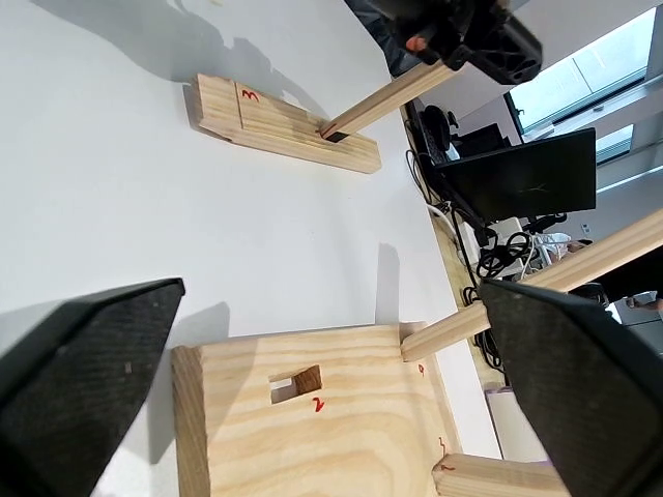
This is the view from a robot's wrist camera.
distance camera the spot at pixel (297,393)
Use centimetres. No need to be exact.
18
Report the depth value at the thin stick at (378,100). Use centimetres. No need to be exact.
25
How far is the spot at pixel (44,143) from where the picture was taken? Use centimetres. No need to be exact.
13
